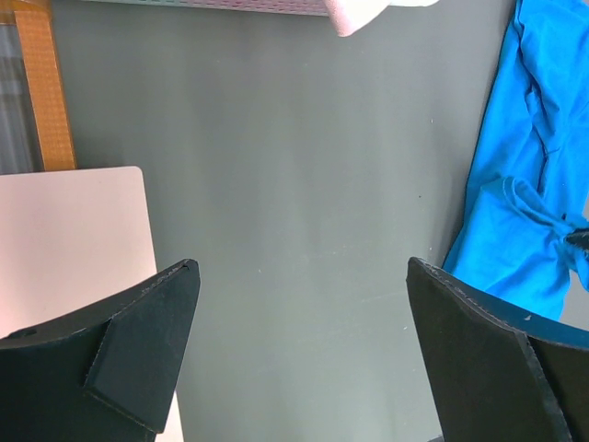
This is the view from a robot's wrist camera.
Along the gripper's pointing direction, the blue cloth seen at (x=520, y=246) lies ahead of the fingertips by 165 mm.
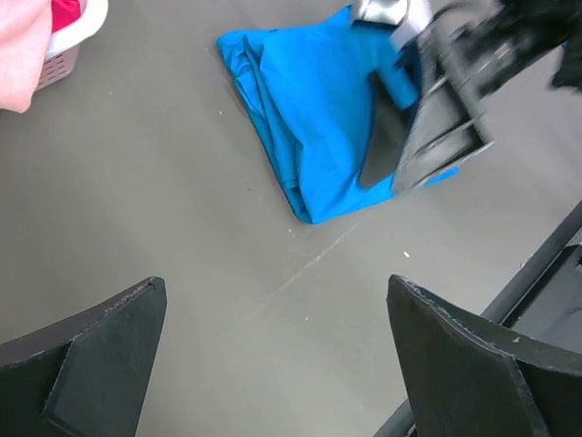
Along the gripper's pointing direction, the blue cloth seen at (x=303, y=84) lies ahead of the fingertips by 298 mm.
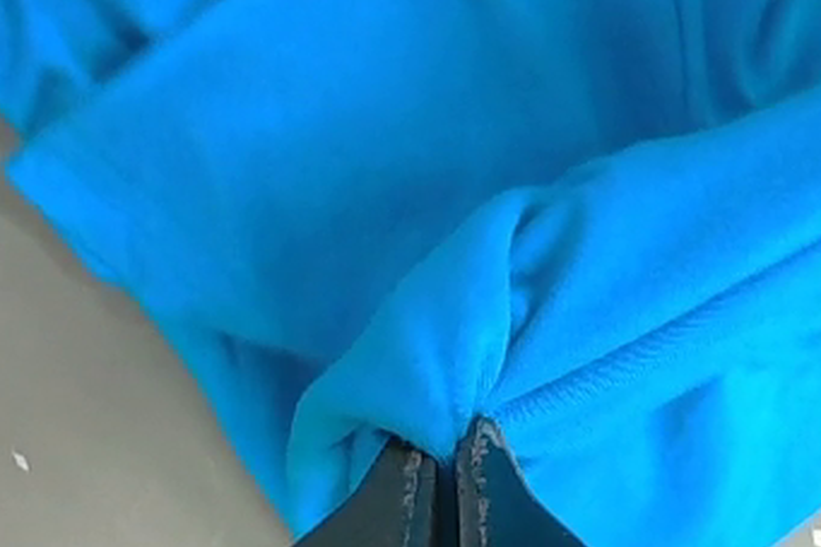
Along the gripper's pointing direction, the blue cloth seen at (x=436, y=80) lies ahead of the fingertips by 110 mm.
